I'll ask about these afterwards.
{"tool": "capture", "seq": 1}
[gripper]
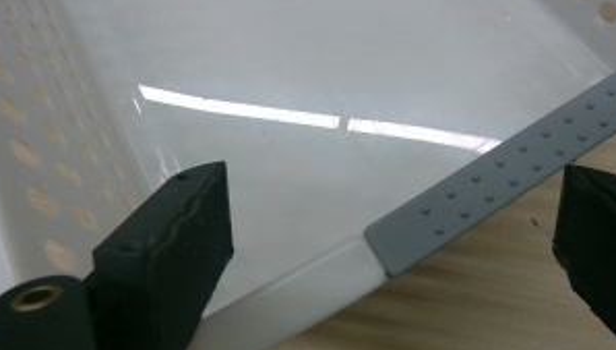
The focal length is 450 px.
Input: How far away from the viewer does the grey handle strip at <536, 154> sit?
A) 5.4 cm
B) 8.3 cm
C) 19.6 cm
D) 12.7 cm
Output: B
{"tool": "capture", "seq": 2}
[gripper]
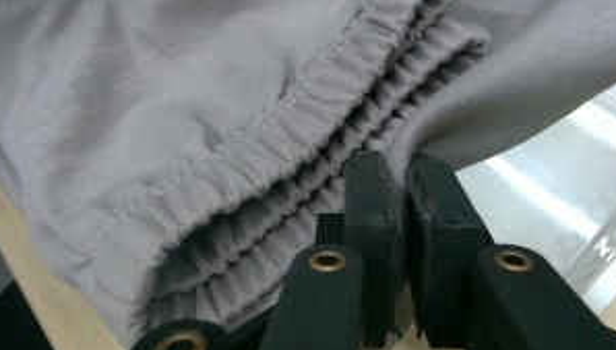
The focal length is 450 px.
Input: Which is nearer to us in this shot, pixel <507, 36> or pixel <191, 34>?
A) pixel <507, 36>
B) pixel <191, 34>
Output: A
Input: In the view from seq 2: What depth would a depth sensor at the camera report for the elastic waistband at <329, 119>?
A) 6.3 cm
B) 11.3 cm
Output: B
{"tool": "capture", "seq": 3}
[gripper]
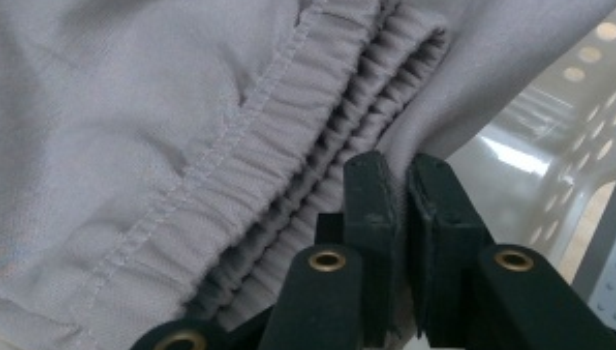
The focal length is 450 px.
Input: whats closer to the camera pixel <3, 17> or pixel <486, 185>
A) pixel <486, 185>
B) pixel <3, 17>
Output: B
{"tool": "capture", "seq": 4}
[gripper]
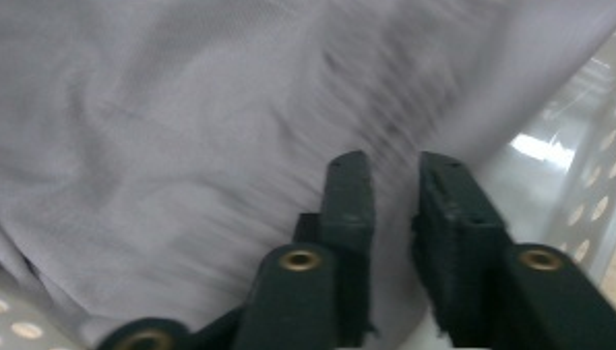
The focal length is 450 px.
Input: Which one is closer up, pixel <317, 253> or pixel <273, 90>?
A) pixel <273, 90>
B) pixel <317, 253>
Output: B
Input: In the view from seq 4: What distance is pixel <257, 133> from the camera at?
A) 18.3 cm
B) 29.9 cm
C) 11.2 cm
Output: A
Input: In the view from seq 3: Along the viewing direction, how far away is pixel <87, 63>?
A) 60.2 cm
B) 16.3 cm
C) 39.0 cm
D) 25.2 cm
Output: B
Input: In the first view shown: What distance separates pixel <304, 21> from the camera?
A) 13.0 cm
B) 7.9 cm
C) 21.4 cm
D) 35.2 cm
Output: C
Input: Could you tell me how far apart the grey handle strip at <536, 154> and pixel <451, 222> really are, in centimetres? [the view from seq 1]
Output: 2.2 cm
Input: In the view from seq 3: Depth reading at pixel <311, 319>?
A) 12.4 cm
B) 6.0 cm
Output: B
